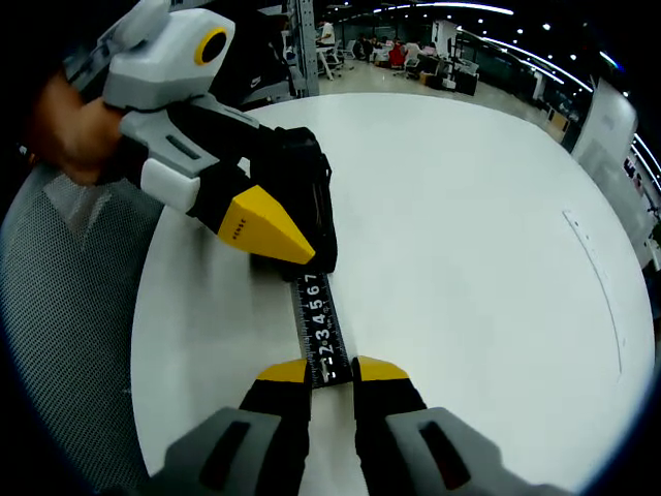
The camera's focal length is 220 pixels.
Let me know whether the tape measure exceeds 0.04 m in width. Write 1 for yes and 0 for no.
0
